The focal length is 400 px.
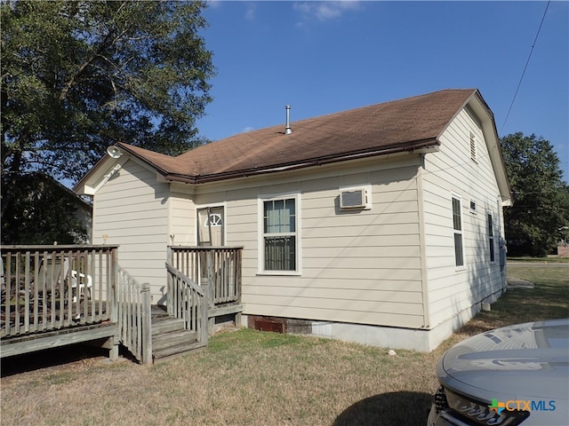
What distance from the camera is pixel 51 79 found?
1463 cm

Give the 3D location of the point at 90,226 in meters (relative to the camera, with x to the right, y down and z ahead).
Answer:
(-8.72, 0.62, 17.73)

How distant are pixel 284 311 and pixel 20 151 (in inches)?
546

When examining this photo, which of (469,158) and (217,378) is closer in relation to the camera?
(217,378)

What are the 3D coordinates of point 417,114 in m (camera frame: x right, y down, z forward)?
(2.63, -1.96, 7.82)

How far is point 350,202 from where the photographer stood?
21.7ft

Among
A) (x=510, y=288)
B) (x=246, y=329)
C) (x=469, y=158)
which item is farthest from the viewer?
(x=510, y=288)

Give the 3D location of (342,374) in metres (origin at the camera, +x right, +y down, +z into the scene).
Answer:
(0.73, 2.02, 4.94)

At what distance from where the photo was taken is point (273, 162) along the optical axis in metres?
7.61

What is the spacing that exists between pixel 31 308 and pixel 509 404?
7083mm

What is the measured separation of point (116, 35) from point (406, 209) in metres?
14.9

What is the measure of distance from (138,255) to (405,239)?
5827 millimetres

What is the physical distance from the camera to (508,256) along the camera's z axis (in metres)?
42.8

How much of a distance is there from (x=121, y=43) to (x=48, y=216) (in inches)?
311

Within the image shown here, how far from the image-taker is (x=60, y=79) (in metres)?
15.4

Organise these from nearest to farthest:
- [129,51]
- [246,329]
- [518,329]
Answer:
[518,329], [246,329], [129,51]

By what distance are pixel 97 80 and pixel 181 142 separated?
14.7 ft

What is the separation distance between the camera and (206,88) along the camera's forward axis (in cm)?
1869

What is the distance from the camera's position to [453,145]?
26.7 feet

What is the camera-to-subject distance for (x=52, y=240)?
15438 millimetres

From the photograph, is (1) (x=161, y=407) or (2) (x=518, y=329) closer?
(2) (x=518, y=329)

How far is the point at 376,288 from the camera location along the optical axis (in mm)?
6395

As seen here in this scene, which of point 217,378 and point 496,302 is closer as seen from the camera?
point 217,378
